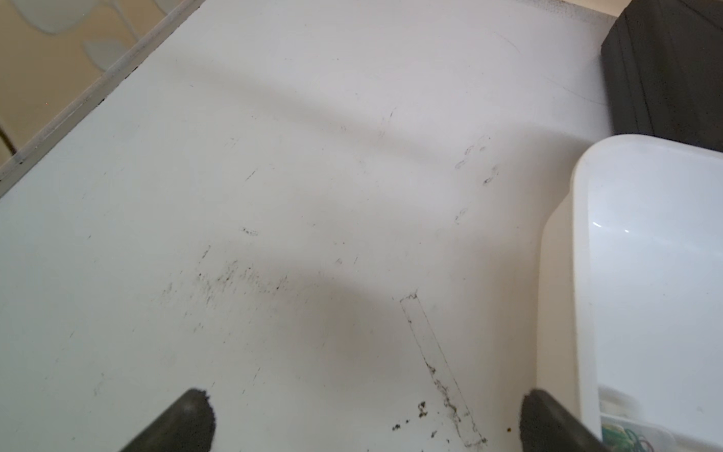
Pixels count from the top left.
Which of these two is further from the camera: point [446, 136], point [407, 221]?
point [446, 136]
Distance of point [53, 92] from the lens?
around 31.5 centimeters
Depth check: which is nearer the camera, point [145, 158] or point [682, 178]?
point [682, 178]
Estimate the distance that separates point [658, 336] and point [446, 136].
around 19.3 centimeters
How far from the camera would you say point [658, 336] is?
around 21.5 centimeters
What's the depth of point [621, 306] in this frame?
around 22.3 centimeters
